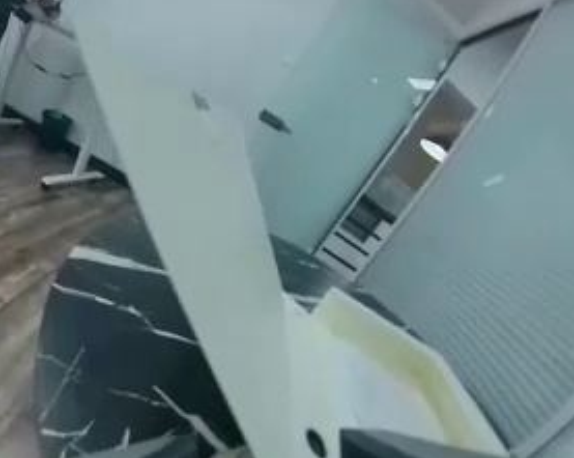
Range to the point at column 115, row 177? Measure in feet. 7.1 ft.
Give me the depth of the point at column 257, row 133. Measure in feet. 6.6 ft.
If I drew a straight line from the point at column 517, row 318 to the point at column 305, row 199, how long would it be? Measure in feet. 5.4 ft.
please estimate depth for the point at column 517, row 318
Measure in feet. 2.2 ft.
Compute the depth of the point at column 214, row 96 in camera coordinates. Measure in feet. 6.7 ft.
